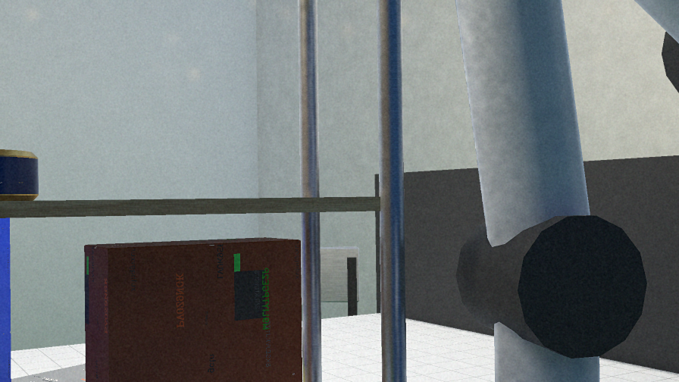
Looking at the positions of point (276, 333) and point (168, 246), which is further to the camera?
point (276, 333)

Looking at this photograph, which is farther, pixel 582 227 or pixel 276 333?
pixel 276 333

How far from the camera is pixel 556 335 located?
0.509 metres

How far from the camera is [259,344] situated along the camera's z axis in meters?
0.605

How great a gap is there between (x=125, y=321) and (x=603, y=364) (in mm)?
741

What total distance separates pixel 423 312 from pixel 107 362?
97.3 cm

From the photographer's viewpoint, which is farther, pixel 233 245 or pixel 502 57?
pixel 233 245

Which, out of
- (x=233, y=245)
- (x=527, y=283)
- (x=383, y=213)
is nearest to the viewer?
(x=527, y=283)

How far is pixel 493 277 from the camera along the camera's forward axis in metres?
0.539

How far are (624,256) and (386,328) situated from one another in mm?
165

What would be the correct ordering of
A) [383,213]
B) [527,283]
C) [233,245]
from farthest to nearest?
[233,245] → [383,213] → [527,283]

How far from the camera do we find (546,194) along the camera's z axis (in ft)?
1.725

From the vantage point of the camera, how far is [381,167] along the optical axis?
547 mm

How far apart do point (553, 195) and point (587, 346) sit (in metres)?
0.101

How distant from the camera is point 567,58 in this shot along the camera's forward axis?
0.544m

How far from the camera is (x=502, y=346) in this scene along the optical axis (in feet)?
1.807

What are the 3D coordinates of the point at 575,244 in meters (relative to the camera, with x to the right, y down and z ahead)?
(0.152, 0.035, 0.513)

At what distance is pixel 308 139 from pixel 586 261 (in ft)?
0.929

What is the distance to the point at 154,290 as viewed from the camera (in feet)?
1.840

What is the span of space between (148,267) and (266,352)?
0.379 feet

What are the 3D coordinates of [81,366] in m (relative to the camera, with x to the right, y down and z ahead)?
(-0.307, 0.209, 0.945)

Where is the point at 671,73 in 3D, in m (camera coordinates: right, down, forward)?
(0.309, -0.109, 0.738)

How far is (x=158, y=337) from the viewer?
562 millimetres
